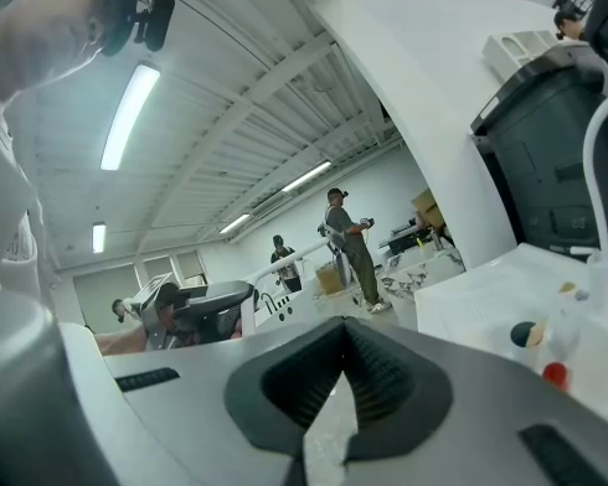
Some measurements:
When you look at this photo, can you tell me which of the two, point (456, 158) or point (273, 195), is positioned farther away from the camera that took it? point (273, 195)
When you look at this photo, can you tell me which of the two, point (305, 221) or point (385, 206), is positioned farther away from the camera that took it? point (305, 221)
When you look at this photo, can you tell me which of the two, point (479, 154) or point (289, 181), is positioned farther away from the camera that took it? point (289, 181)
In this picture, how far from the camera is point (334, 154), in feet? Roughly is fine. 12
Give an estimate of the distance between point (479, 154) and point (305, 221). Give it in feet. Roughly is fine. 13
